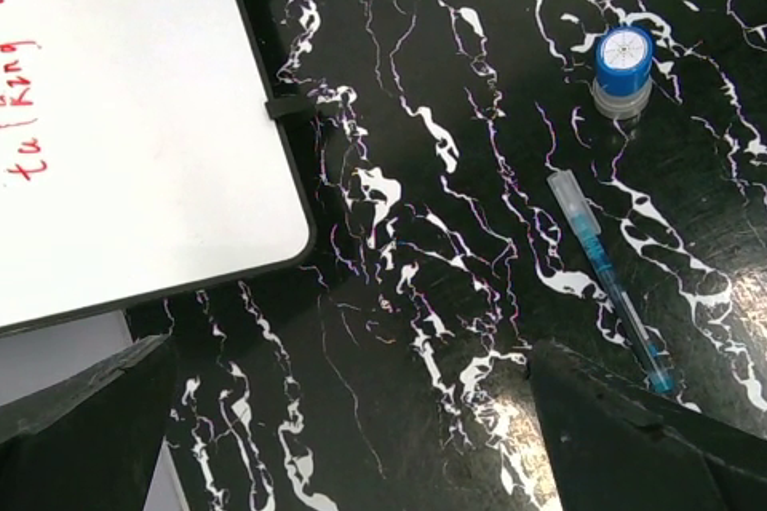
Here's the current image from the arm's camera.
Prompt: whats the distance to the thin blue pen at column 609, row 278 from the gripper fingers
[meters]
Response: about 0.262 meters

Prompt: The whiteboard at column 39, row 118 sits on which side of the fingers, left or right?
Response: left

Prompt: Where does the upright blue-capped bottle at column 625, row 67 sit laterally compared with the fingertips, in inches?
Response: right: 5.4 inches

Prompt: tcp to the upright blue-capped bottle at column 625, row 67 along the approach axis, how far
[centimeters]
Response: about 20.5 centimeters

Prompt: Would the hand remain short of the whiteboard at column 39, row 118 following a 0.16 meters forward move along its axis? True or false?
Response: true

